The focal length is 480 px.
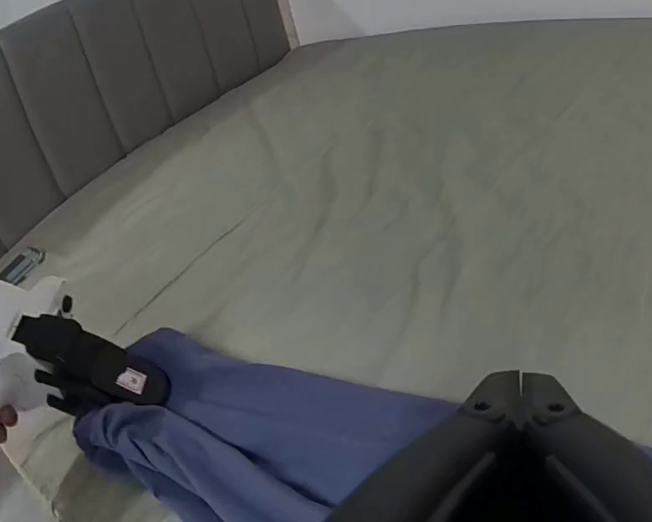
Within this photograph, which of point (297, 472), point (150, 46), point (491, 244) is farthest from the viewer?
point (150, 46)

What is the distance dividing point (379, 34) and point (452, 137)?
0.75 meters

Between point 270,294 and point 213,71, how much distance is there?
0.88m

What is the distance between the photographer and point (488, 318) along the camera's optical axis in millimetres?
334

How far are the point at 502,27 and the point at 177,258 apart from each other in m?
0.85

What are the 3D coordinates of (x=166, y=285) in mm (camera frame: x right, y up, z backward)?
(-178, -31, -527)

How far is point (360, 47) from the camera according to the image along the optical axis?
111.5cm

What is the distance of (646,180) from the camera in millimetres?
376

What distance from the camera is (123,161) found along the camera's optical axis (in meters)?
0.97

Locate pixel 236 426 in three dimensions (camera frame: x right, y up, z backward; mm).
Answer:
(-68, -114, -329)

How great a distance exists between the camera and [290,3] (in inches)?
51.83

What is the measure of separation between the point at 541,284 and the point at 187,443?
0.929ft

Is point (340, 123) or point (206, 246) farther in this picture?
point (340, 123)

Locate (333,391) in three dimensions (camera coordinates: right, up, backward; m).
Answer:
(0.002, -0.090, -0.332)

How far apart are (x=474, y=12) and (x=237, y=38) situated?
623 millimetres

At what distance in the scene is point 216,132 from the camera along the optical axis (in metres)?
0.89

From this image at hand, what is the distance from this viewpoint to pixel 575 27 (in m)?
0.80

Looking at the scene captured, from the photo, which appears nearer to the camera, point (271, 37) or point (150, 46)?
point (150, 46)

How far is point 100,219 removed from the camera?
75.2 cm

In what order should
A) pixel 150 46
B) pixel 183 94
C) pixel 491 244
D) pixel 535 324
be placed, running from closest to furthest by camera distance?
pixel 535 324 → pixel 491 244 → pixel 150 46 → pixel 183 94

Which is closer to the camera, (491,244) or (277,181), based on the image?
(491,244)

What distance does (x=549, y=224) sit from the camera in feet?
1.26

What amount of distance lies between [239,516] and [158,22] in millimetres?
1037
